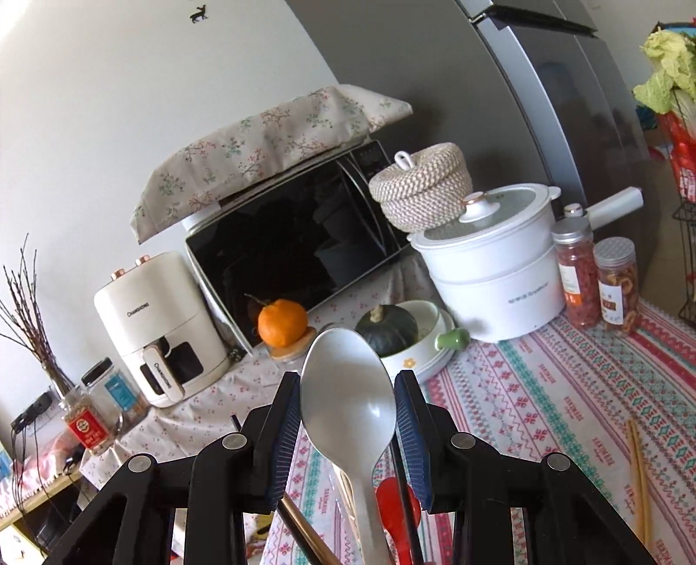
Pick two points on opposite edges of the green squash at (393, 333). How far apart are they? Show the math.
Physical span ~ 7.9 cm
Edges: (372, 310), (407, 348)
Span in the image = sqrt((407 - 372)**2 + (348 - 310)**2) = 52 px
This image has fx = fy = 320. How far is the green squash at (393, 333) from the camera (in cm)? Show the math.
Depth = focal length * physical span / span in the image = 320 * 7.9 / 52 = 48.6 cm
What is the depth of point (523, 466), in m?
0.07
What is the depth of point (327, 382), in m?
0.13
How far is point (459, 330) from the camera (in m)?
0.42
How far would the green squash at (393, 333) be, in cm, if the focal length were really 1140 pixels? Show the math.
Depth = focal length * physical span / span in the image = 1140 * 7.9 / 52 = 173.2 cm
